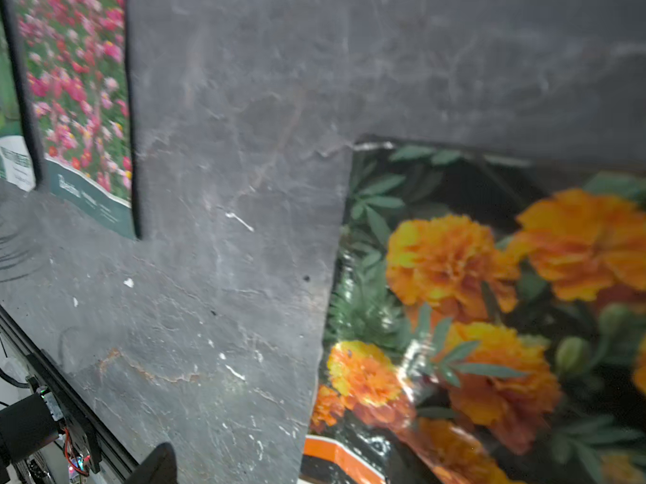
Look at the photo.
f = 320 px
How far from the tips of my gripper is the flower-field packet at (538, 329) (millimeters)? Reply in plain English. That's about 74 mm.
